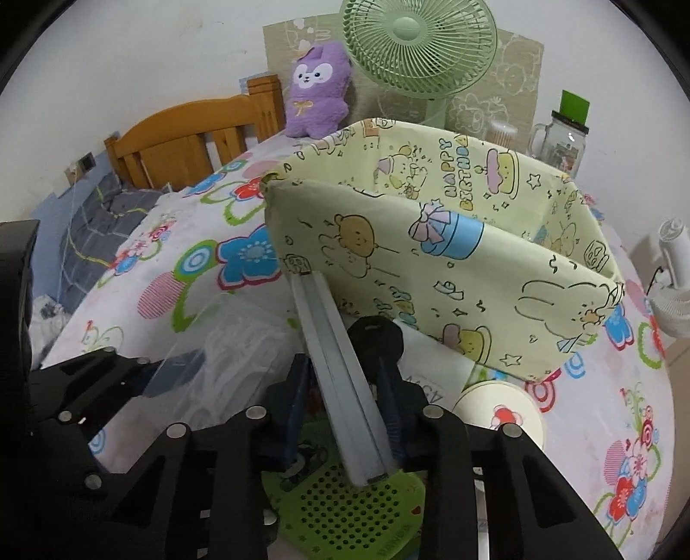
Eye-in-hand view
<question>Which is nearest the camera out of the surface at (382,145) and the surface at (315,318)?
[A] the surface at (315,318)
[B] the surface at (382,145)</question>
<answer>[A] the surface at (315,318)</answer>
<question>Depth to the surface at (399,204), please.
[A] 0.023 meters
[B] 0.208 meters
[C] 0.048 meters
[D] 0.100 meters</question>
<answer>[D] 0.100 meters</answer>
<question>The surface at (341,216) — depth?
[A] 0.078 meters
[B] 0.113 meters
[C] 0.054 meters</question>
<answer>[B] 0.113 meters</answer>
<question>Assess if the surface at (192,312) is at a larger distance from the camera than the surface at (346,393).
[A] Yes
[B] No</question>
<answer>[A] Yes</answer>
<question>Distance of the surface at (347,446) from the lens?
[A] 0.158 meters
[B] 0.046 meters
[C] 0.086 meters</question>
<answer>[C] 0.086 meters</answer>
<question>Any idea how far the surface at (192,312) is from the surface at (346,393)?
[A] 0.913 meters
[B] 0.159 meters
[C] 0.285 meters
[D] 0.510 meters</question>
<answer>[B] 0.159 meters</answer>
